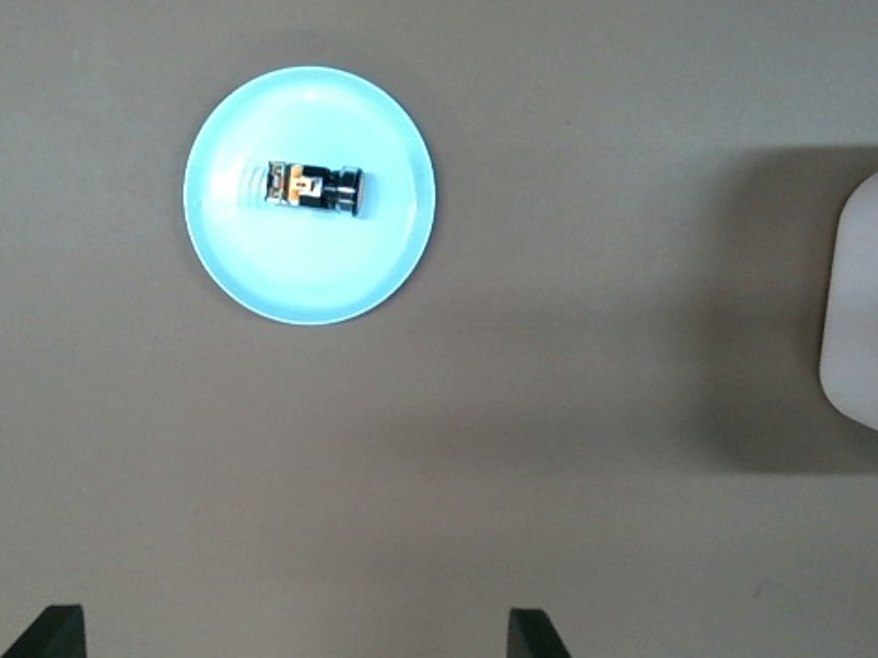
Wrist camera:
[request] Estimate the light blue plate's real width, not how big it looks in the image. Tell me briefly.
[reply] roughly 0.19m
